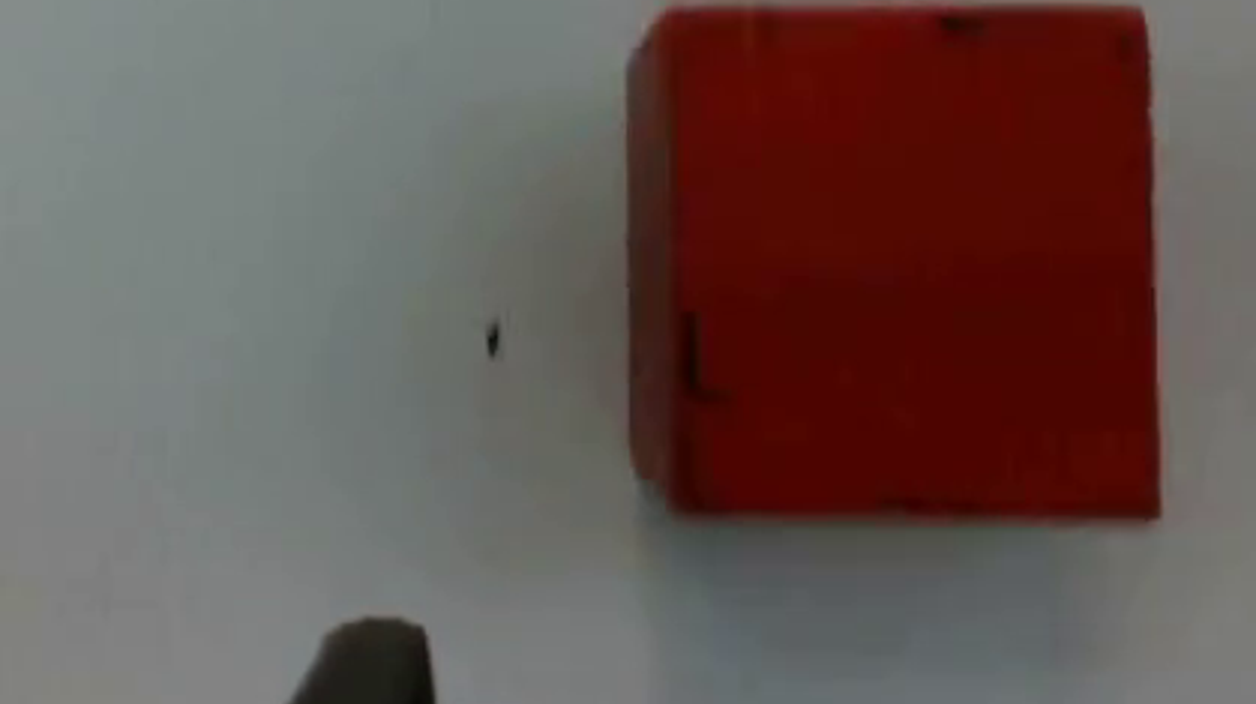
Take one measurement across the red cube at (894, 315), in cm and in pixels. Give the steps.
Actual size ~ 5.0 cm
Edge pixels: (894, 7), (894, 516)
Apparent size = 516 - 7 = 509 px
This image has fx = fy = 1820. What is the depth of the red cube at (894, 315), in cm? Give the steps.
Depth = focal length * actual size / apparent size = 1820 * 5.0 / 509 = 17.9 cm
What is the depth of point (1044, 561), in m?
0.227
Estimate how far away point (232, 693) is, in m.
0.224
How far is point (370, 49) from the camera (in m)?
0.226
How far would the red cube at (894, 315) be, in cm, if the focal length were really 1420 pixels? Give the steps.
Depth = focal length * actual size / apparent size = 1420 * 5.0 / 509 = 13.9 cm
